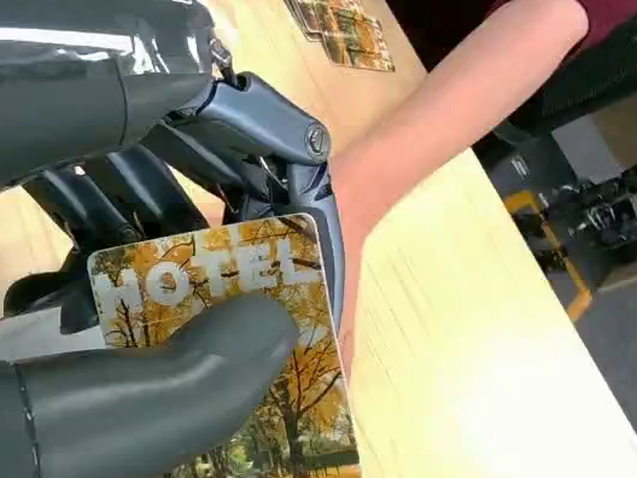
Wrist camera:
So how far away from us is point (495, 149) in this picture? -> approximately 694 mm
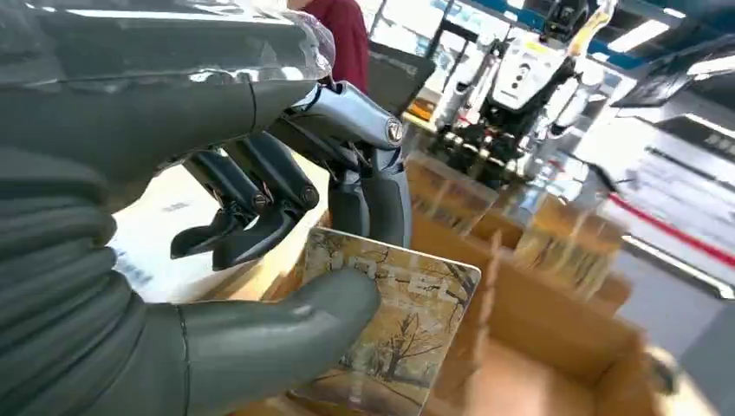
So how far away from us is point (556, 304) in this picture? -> approximately 210 mm
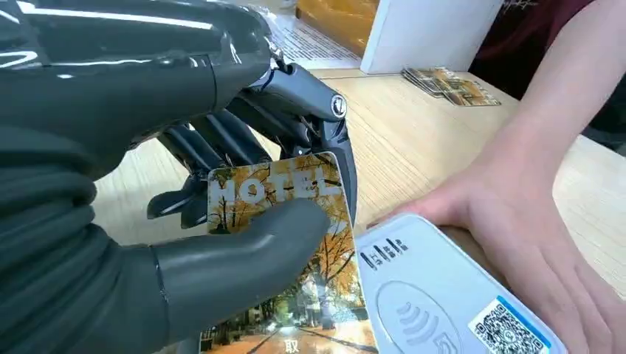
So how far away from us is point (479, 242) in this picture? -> approximately 178 mm
